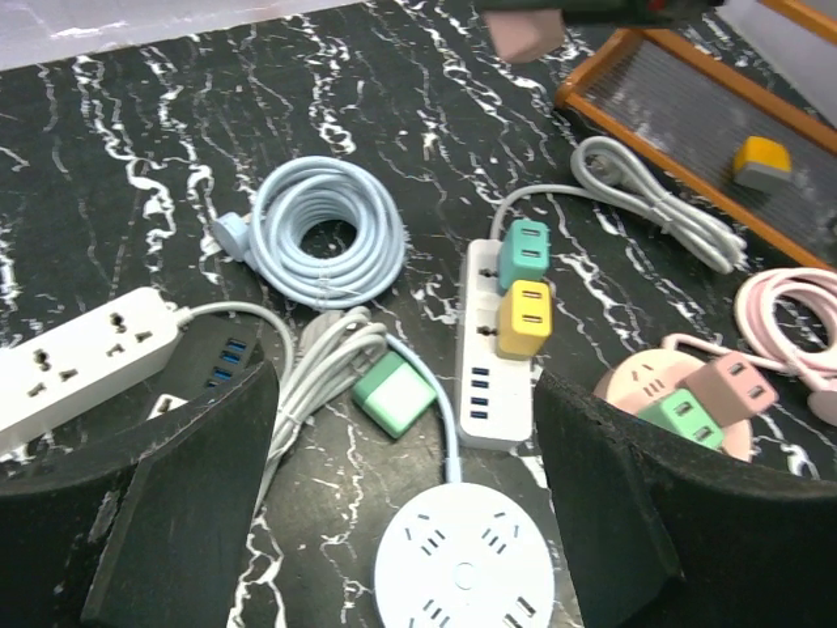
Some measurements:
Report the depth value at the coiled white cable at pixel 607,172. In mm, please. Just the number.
470
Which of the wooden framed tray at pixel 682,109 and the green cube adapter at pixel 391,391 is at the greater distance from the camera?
wooden framed tray
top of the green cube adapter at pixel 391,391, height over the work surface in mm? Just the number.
27
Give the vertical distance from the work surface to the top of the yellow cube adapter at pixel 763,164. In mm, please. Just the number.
37
